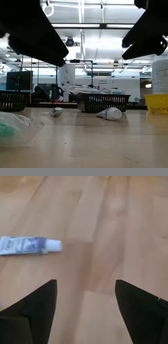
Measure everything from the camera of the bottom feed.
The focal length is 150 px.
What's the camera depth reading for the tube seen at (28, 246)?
8.1 inches

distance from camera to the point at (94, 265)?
8.6 inches

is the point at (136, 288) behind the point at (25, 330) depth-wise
yes

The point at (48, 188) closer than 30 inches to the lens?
yes

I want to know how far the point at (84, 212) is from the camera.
10.7 inches

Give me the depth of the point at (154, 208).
11.4 inches

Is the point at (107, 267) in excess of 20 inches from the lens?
no

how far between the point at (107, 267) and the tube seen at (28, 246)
4.6 inches

